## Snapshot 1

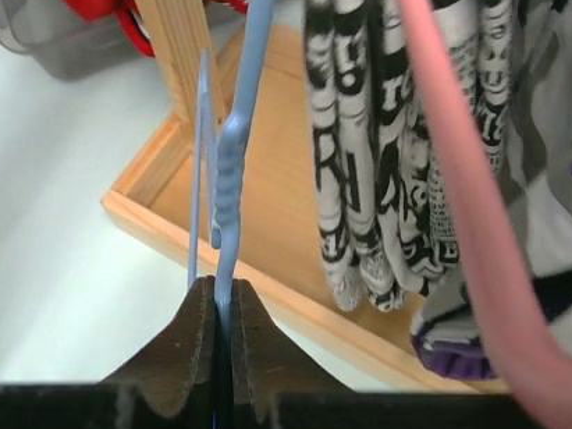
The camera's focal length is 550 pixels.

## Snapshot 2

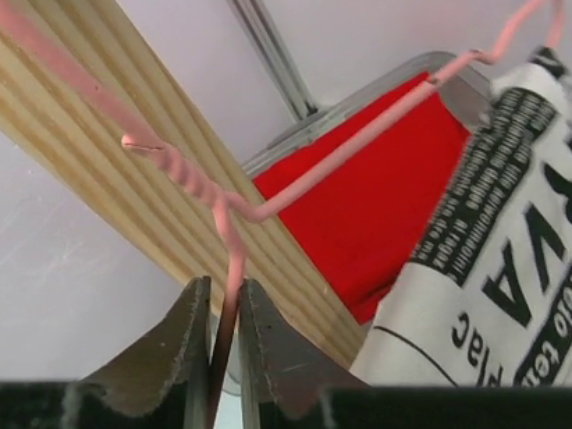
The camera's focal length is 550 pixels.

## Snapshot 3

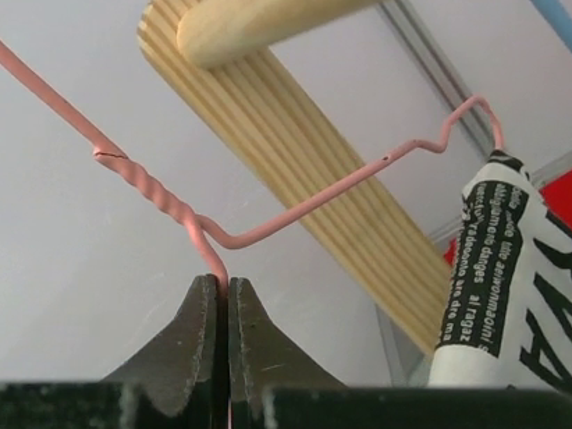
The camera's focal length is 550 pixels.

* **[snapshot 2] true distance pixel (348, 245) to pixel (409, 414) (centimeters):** 58
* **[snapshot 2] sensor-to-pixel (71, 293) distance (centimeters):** 61
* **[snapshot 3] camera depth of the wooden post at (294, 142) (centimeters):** 27
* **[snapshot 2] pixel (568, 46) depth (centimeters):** 62
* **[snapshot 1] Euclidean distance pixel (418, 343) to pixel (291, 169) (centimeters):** 26
